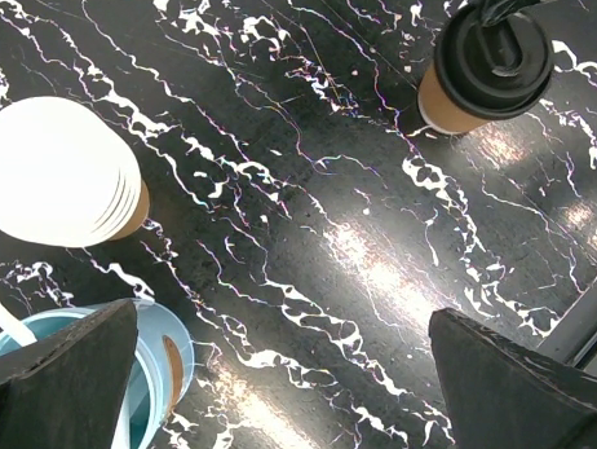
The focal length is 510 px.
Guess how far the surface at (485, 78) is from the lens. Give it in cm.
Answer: That's 36.0 centimetres.
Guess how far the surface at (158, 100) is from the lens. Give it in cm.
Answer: That's 45.1 centimetres.
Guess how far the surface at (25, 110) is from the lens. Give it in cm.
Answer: That's 30.3 centimetres.
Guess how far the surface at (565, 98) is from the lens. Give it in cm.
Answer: That's 47.4 centimetres.
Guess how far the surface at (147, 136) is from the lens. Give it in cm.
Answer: That's 44.7 centimetres.
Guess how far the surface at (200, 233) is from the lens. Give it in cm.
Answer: That's 44.1 centimetres.
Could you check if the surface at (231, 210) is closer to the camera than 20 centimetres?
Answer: no
